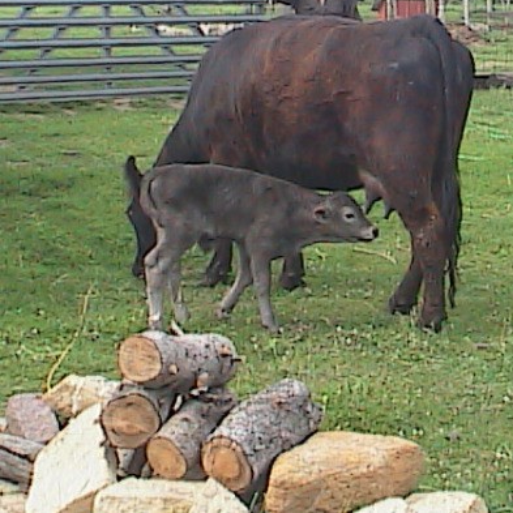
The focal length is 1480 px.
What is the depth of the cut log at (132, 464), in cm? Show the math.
Edge pixels: (116, 461), (146, 461)
Real size ≈ 10.7 cm
Apparent size = 146 − 116 = 30 px
Depth = focal length × real size ÷ apparent size = 1480 × 10.7 ÷ 30 = 527.9 cm
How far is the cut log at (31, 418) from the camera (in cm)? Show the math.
Edge pixels: (4, 418), (57, 418)
Real size ≈ 20.6 cm
Apparent size = 57 − 4 = 53 px
Depth = focal length × real size ÷ apparent size = 1480 × 20.6 ÷ 53 = 575.2 cm
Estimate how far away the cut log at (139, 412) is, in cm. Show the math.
Edge pixels: (101, 410), (172, 410)
Real size ≈ 25.2 cm
Apparent size = 172 − 101 = 71 px
Depth = focal length × real size ÷ apparent size = 1480 × 25.2 ÷ 71 = 525.3 cm
